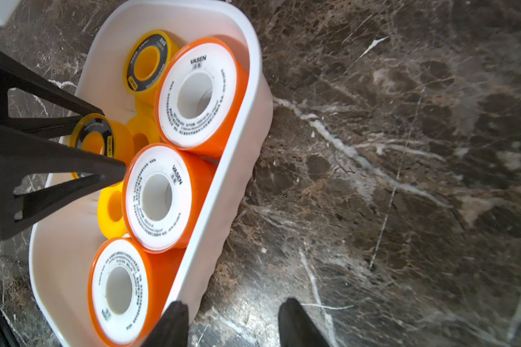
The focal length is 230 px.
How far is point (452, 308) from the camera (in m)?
0.127
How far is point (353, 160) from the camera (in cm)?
15.6
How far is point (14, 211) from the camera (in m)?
0.132
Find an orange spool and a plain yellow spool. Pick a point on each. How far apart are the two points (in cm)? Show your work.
Orange spool: pixel (132, 276), depth ≈ 16.5 cm
Plain yellow spool: pixel (108, 207), depth ≈ 22.5 cm
Difference in the image plane ≈ 6.2 cm
Depth difference = 22.5 - 16.5 = 6.0 cm
Distance = √(difference in the image plane² + depth difference²) = √(6.2² + 6.0²) = 8.6 cm
